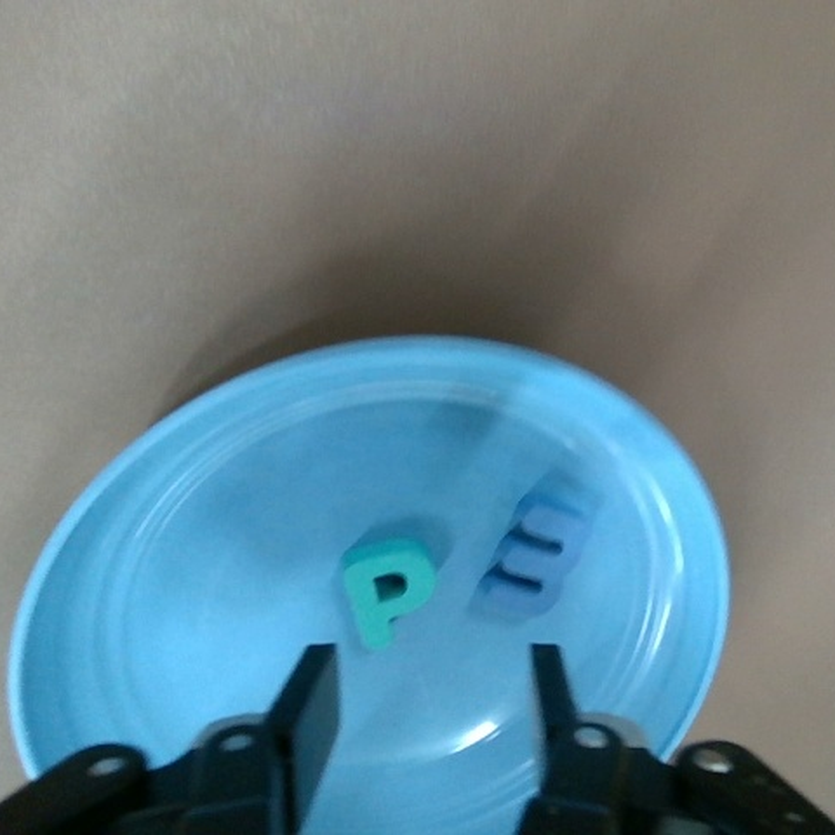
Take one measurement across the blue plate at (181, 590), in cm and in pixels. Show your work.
True size ≈ 18.3 cm
Edges: (28, 586), (728, 586)
Size in the image = 728 − 28 = 700 px
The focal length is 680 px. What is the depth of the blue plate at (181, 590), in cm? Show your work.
Distance = focal length × true size / size in the image = 680 × 18.3 / 700 = 17.8 cm
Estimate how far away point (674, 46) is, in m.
0.17
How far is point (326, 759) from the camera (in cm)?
15.0
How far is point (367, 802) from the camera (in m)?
0.22
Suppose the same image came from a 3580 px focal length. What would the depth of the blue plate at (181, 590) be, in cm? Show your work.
Distance = focal length × true size / size in the image = 3580 × 18.3 / 700 = 93.6 cm
